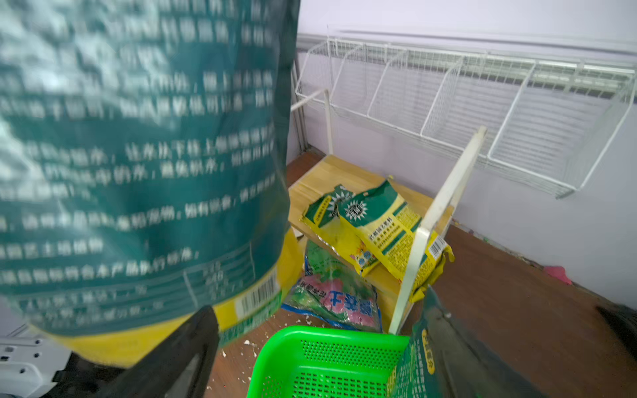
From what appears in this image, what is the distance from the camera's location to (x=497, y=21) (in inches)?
14.59

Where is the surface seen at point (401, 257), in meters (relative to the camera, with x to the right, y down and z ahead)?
(0.108, 0.080, 0.298)

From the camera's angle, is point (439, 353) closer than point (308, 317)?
Yes

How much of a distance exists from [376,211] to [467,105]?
13.29 inches

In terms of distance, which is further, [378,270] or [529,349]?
[529,349]

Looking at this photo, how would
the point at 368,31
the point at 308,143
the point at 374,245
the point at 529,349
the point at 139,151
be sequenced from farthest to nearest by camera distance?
the point at 308,143 > the point at 368,31 > the point at 529,349 > the point at 374,245 > the point at 139,151

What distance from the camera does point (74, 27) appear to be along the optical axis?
61 mm

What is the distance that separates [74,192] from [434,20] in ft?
1.84

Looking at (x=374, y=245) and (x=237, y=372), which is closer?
(x=374, y=245)

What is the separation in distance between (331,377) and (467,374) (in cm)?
45.0

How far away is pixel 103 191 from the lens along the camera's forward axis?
3.22 inches

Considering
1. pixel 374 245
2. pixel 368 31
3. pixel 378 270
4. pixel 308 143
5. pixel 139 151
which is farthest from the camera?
pixel 308 143

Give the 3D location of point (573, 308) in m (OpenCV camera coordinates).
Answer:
(0.525, 0.223, 0.461)

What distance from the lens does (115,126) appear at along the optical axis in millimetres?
72

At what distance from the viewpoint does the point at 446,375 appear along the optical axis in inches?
3.06

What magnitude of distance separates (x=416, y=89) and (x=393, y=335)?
48.9cm

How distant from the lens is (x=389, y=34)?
1.647 ft

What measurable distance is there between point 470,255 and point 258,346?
0.54m

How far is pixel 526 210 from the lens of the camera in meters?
0.51

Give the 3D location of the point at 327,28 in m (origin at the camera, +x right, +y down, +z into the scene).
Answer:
(0.019, -0.417, 0.604)

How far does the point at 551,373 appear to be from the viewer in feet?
1.30

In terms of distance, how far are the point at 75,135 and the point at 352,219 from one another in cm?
29.0

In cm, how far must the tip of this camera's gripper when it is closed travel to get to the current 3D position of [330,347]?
36.4

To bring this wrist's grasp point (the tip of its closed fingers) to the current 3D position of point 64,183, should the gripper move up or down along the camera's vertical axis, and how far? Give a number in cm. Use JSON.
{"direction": "up", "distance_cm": 5.4}

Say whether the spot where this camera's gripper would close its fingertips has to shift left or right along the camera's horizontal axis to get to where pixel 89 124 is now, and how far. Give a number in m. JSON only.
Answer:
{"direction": "left", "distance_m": 0.072}

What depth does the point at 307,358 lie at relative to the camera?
42.9cm

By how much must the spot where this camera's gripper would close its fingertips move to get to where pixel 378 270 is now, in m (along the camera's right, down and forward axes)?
(0.087, 0.057, 0.239)
